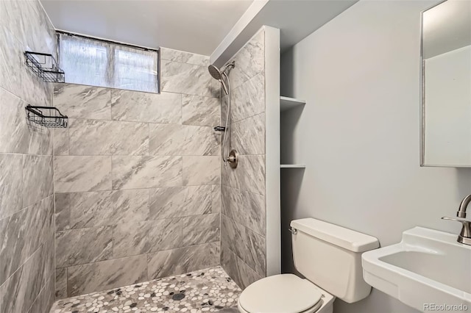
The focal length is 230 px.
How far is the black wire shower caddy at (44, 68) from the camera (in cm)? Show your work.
Edge pixels: (24, 52), (64, 82)
Real size: about 35.0 cm
Apparent size = sqrt((64 - 24)^2 + (82 - 52)^2) = 50 px
Depth = focal length * real size / apparent size = 230 * 35.0 / 50 = 161.0 cm
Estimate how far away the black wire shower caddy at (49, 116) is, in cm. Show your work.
Edge pixels: (26, 114), (68, 118)
Real size: about 30.2 cm
Apparent size = sqrt((68 - 26)^2 + (118 - 114)^2) = 42 px
Depth = focal length * real size / apparent size = 230 * 30.2 / 42 = 165.4 cm
